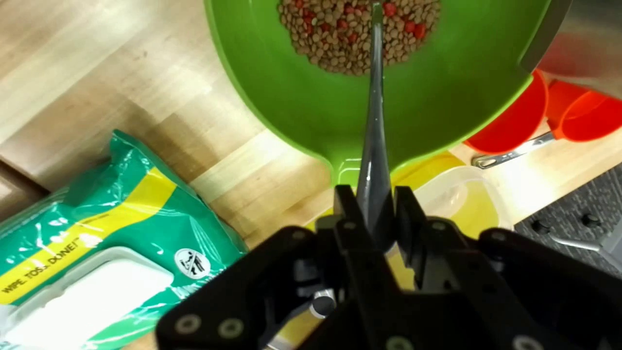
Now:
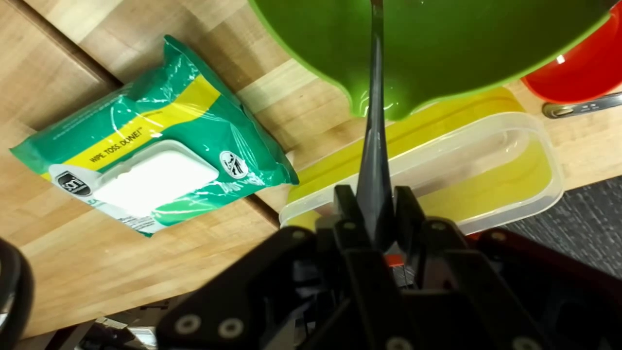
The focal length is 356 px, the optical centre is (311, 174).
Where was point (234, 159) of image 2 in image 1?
[193, 257]
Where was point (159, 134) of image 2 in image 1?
[99, 242]
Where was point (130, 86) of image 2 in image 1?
[66, 191]
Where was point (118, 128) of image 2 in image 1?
[46, 243]
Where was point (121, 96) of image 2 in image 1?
[55, 204]
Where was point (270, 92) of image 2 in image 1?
[225, 178]
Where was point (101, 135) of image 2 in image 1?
[22, 256]
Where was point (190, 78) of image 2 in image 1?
[144, 172]
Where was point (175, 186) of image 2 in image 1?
[119, 303]
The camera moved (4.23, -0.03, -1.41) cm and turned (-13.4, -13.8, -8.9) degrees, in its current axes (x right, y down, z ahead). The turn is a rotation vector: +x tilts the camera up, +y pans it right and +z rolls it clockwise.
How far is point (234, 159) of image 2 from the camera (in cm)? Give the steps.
Match in image 1: (193, 257)
Lens distortion: small
With the camera's turn undone = (193, 257) rotated by (13.4, 13.8, 8.9) degrees = (280, 159)
Disparity in x = 280 - 234 = 46 px
Pixels from centre = 280 - 311 = -31 px
Depth = (focal length * move right - pixels from centre * move ahead) / disparity = (356 * 4.23 - (-31) * (-1.41)) / 46 = (1505.88 - 43.71) / 46 = 1462.17 / 46 = 31.8 cm
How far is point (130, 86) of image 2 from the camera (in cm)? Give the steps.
Match in image 1: (66, 191)
Lens distortion: small
With the camera's turn undone = (66, 191) rotated by (13.4, 13.8, 8.9) degrees = (178, 81)
Disparity in x = 178 - 130 = 48 px
Pixels from centre = 178 - 311 = -133 px
Depth = (focal length * move right - pixels from centre * move ahead) / disparity = (356 * 4.23 - (-133) * (-1.41)) / 48 = (1505.88 - 187.53) / 48 = 1318.35 / 48 = 27.5 cm
